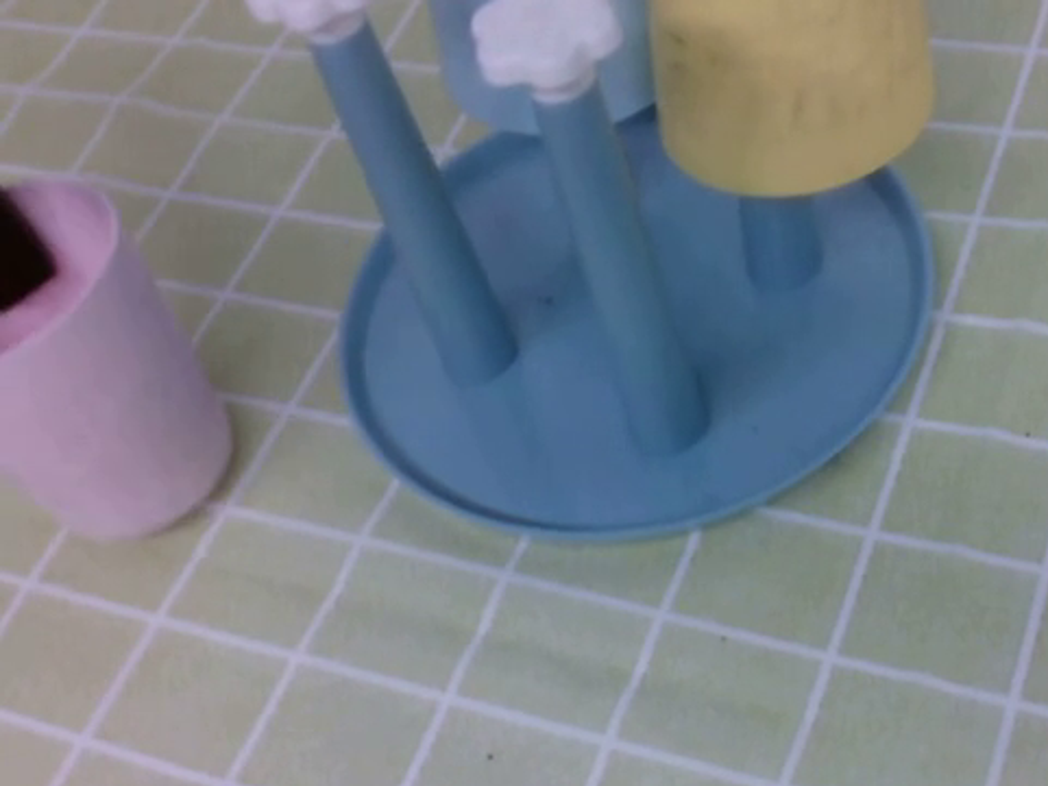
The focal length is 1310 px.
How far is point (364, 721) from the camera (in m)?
0.384
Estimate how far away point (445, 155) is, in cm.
50.9
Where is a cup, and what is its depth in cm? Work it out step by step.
Location: (99, 403)
Edge pixels: (116, 216), (116, 538)
Apparent size = 538 - 216 = 322 px
True size ≈ 10.4 cm
Distance = focal length × true size / apparent size = 1310 × 10.4 / 322 = 42.3 cm
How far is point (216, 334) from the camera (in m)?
0.478
